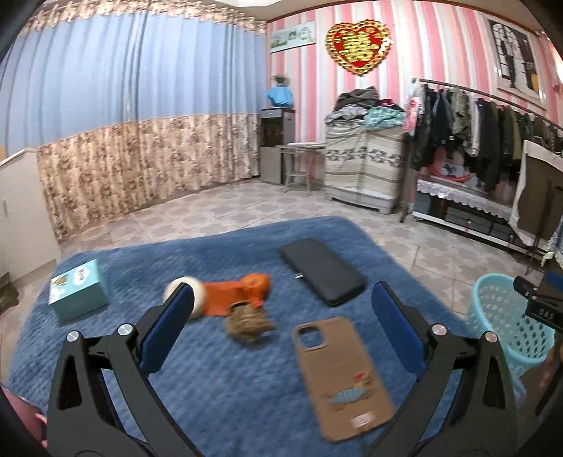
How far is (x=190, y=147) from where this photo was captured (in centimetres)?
231.4

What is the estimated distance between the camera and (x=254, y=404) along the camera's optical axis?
15.4 centimetres

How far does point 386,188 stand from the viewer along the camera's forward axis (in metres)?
1.86

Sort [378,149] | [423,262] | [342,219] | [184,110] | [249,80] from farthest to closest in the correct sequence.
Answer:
[249,80], [184,110], [378,149], [423,262], [342,219]

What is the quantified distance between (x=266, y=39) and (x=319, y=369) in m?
3.76

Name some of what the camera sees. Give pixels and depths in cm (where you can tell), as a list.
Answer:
- teal box [79,288]
- brown crumpled wad [248,323]: 22.0 cm
- brown phone case [343,376]: 17.6 cm
- black phone [322,270]: 33.4 cm
- blue blanket [218,393]: 16.2 cm

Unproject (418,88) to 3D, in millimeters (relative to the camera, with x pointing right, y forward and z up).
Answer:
(1221, 1376, 1211)

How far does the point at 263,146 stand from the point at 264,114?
0.46 m

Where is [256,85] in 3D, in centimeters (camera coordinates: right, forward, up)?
(-35.6, 264.2, 196.9)

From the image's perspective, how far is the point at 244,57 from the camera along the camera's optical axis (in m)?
2.32

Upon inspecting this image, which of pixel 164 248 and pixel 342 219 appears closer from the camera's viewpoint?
pixel 164 248

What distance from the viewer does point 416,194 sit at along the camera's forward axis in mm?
1773

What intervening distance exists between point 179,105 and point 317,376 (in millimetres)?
2629

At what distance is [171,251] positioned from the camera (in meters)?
0.38

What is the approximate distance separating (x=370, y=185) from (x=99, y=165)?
266.5 centimetres

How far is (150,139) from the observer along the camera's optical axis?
1888mm

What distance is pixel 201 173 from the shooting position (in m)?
2.54

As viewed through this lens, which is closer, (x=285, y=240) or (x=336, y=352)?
(x=336, y=352)
